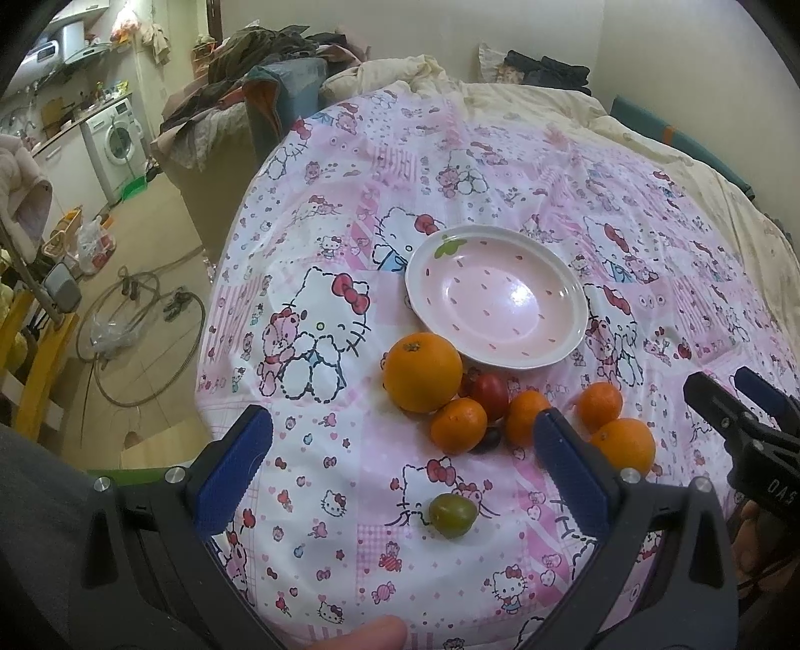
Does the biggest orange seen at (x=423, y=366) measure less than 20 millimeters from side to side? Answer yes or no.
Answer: No
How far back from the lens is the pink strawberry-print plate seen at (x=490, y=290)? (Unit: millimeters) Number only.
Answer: 333
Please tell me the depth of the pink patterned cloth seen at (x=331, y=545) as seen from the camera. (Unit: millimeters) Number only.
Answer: 158
